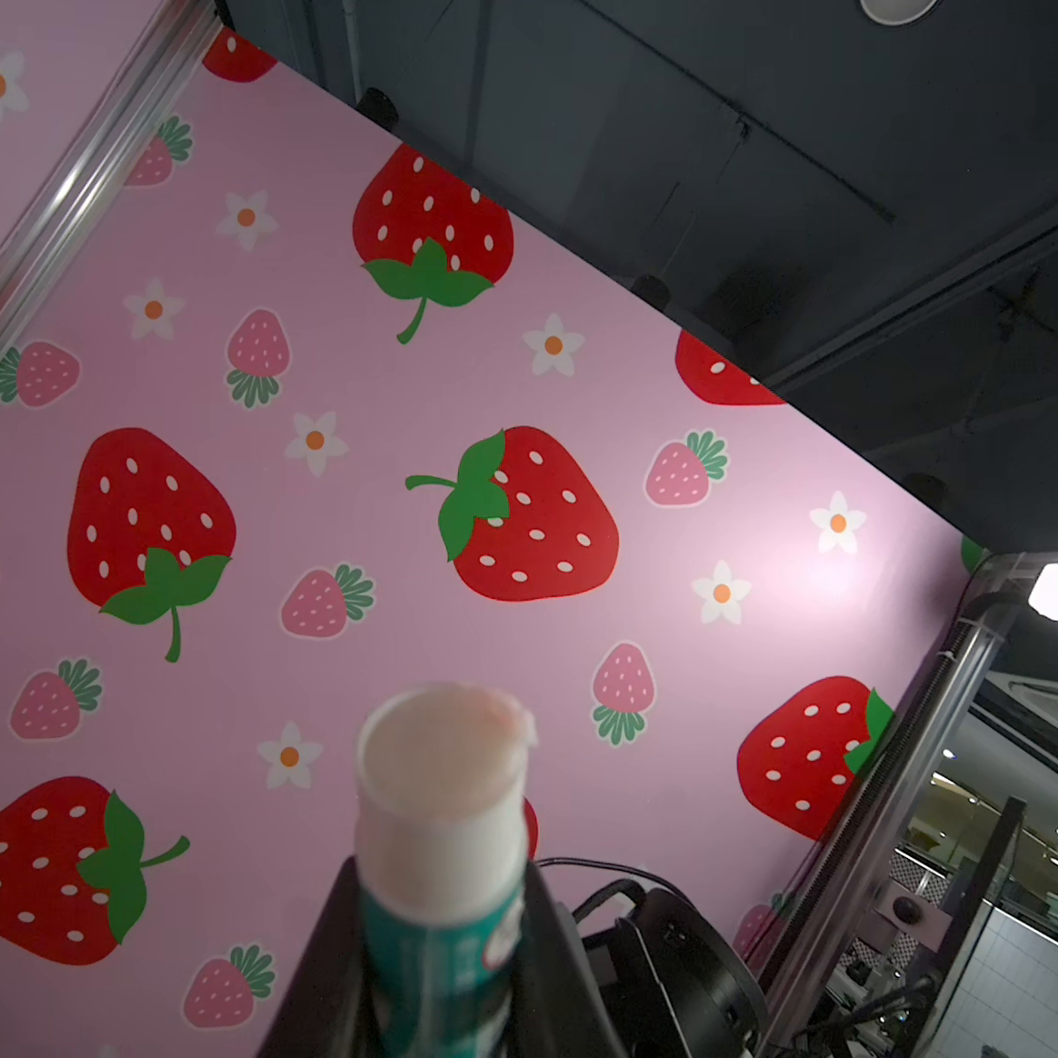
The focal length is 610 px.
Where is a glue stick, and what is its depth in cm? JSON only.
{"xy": [474, 821], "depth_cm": 6.4}
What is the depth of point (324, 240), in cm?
63.4
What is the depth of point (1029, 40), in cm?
167.4
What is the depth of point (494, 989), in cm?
7.0
